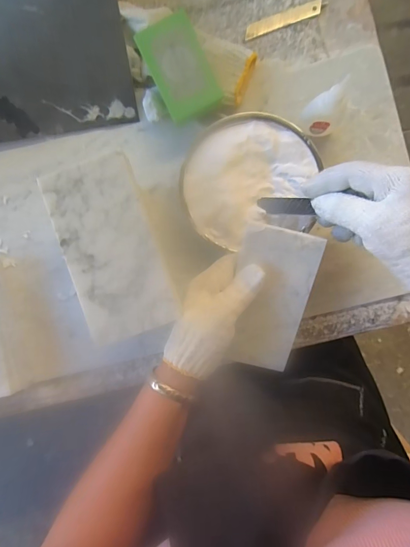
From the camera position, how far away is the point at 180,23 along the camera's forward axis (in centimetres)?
33.7

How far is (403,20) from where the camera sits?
117.4 centimetres

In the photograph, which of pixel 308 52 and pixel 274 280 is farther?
pixel 308 52

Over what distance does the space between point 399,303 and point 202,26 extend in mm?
407

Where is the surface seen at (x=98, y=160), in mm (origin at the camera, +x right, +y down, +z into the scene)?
(-91, -96, 291)

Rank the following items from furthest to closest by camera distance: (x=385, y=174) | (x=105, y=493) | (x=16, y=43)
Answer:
(x=16, y=43)
(x=105, y=493)
(x=385, y=174)

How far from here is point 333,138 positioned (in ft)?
1.277

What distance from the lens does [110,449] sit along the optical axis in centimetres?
32.4

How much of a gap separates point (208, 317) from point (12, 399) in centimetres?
27.6

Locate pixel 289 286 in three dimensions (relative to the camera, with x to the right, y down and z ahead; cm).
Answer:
(8.5, 1.3, 34.2)

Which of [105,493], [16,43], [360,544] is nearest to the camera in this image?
[360,544]

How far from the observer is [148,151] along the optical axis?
1.330 ft

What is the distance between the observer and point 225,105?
376 millimetres

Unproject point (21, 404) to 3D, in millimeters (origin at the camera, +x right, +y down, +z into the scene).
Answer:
(-222, 158, 417)

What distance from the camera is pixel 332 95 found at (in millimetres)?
322

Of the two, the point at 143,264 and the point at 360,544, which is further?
the point at 143,264

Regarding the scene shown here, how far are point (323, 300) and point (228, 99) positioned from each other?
0.253m

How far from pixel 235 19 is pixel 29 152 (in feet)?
0.958

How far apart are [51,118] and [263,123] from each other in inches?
9.52

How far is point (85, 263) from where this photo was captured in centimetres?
29.0

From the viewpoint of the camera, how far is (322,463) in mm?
269

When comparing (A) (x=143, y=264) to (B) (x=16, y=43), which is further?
(B) (x=16, y=43)

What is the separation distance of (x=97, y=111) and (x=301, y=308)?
318mm
